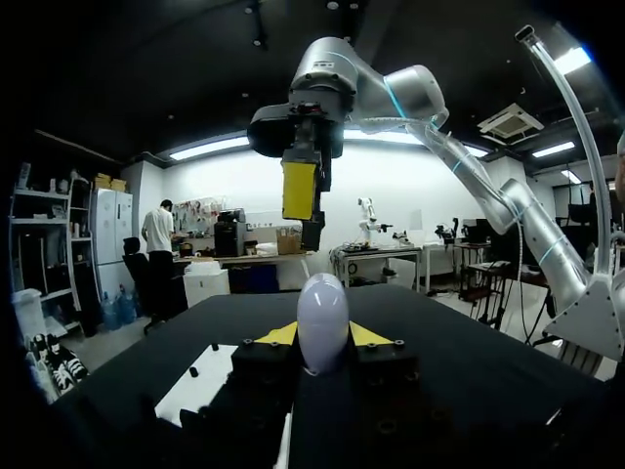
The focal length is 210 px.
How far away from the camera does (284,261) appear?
3.046m

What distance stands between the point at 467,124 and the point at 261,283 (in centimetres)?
466.9

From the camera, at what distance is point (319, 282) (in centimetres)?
10.6

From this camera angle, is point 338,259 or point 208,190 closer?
point 338,259

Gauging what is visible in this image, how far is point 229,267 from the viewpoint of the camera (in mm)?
2673

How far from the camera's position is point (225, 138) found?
2.509 meters

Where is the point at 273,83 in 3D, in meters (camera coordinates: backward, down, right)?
(-2.239, -2.367, -0.770)

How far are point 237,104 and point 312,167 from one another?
3463 mm

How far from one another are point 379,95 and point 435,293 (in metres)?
3.116

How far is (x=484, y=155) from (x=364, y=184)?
301.9 centimetres

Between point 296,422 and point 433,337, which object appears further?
point 433,337

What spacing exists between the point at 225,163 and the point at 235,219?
1.238 metres

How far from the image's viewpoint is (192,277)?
184.8cm

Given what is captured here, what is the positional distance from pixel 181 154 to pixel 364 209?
9.998ft

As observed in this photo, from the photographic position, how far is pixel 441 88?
216.5 cm

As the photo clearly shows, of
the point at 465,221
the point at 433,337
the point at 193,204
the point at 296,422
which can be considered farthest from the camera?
the point at 465,221

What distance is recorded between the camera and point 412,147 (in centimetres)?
325.6

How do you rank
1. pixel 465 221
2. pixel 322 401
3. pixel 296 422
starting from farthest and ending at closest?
1. pixel 465 221
2. pixel 322 401
3. pixel 296 422

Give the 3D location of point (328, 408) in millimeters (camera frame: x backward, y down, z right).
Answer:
(-172, 176, 2)

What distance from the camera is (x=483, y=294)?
7.248ft

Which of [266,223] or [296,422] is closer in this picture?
[296,422]

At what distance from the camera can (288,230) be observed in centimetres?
246.5

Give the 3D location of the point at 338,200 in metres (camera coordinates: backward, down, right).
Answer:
(-3.131, -0.700, 0.178)
